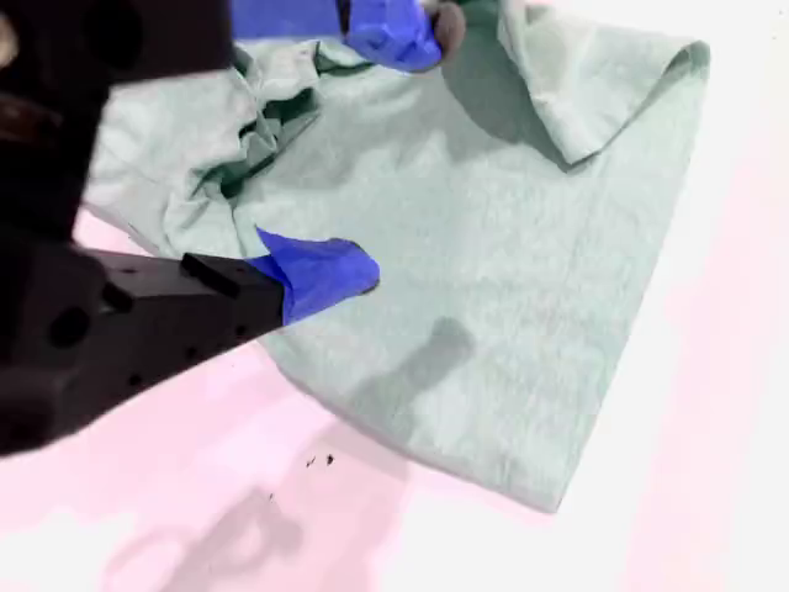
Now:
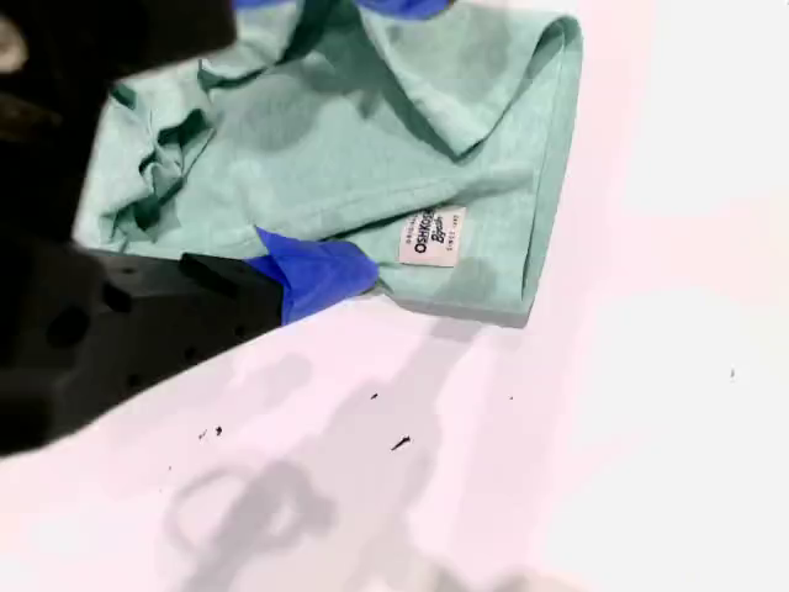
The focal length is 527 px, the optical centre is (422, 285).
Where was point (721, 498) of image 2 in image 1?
out of view
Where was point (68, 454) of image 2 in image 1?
[98, 429]
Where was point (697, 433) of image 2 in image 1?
out of view
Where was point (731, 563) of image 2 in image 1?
out of view
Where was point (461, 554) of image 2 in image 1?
out of view
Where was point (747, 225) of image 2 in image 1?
out of view
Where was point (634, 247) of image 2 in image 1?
out of view
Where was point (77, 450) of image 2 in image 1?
[109, 426]
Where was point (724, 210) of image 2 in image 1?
out of view
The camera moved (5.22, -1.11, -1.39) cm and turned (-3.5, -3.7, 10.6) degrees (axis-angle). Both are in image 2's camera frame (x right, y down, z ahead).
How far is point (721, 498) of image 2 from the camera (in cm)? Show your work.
In image 1: out of view, so can't triangulate
Depth by eye: about 13.8 cm
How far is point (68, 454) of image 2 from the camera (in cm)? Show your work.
In image 1: (98, 429)
Lens distortion: too large to triangulate
Depth by eye: about 22.9 cm
